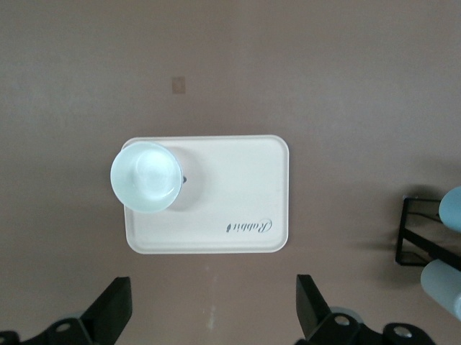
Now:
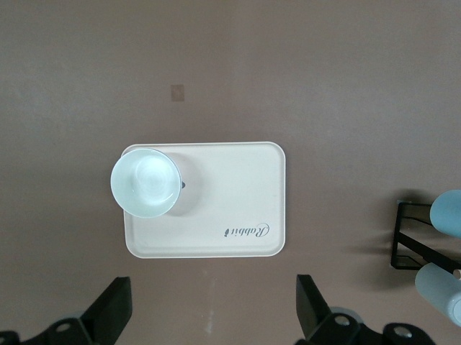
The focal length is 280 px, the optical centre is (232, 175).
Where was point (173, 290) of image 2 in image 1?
[175, 285]
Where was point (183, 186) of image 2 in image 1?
[184, 181]
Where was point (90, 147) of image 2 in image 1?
[89, 141]
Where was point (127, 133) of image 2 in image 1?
[127, 126]
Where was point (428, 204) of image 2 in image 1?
[436, 200]
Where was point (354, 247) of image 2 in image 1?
[358, 243]
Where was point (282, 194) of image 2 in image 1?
[285, 189]
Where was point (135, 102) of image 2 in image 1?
[135, 94]
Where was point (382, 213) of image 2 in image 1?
[388, 209]
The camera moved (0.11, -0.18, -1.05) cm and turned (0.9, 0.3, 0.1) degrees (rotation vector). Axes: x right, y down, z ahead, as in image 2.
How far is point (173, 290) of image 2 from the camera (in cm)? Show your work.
In image 1: (175, 285)
Lens distortion: small
Corrected for the turn = (175, 285) rotated by (-0.9, -0.3, -0.1) degrees = (173, 290)
Shift in x = 173 - 173 = 0 px, too small to triangulate
Estimated depth ≈ 55.9 cm
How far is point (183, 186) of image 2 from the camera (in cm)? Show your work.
In image 1: (184, 181)
Lens distortion: small
Corrected for the turn = (184, 181) rotated by (-0.9, -0.3, -0.1) degrees = (182, 185)
Shift in x = 182 - 183 = -1 px, too small to triangulate
Estimated depth ≈ 53.2 cm
